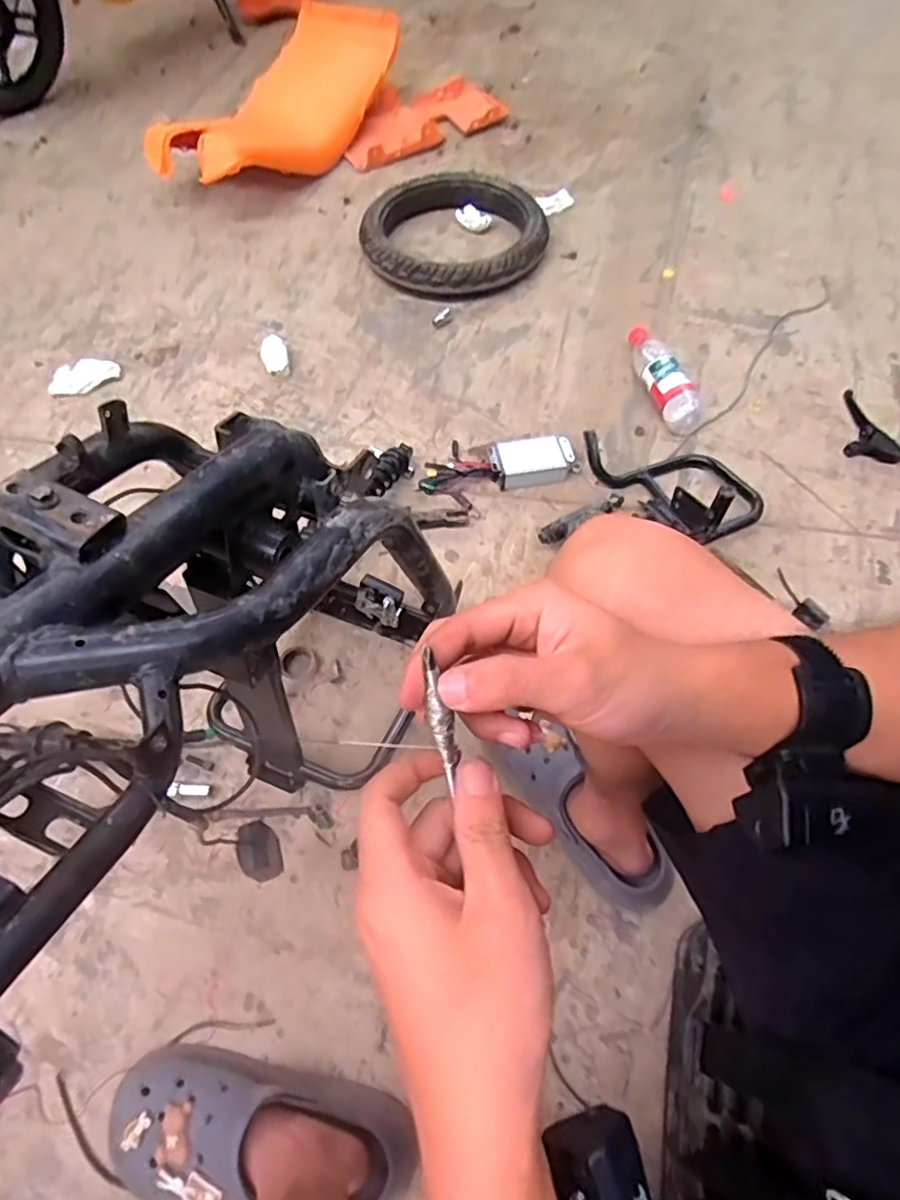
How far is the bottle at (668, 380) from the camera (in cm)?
106.8
